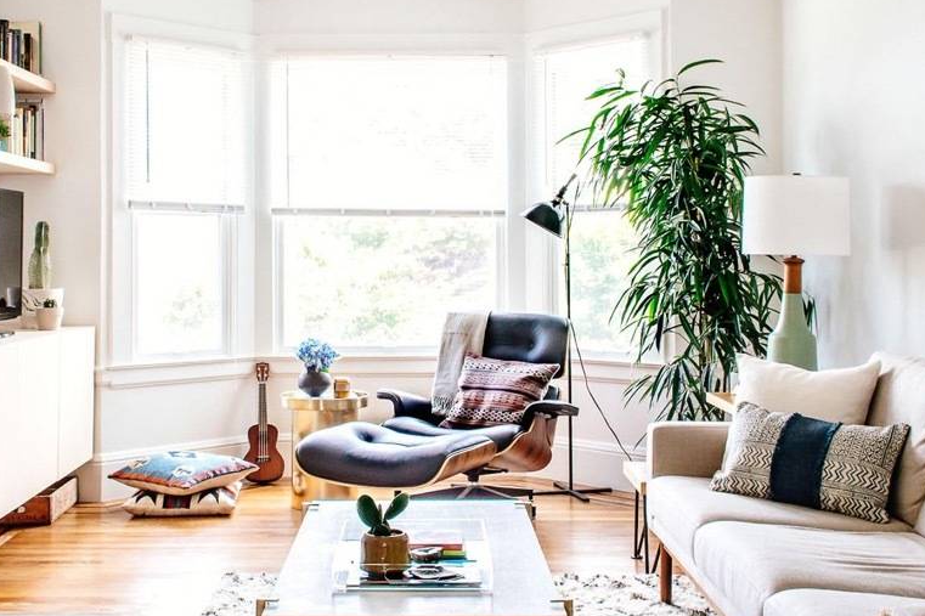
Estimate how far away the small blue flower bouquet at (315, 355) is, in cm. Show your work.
Edge pixels: (295, 355), (339, 355)
Real size ≈ 21.7 cm
Apparent size = 339 - 295 = 44 px
Focal length ≈ 990 px
Distance from the camera = focal length · real size / apparent size = 990 · 21.7 / 44 = 488.2 cm
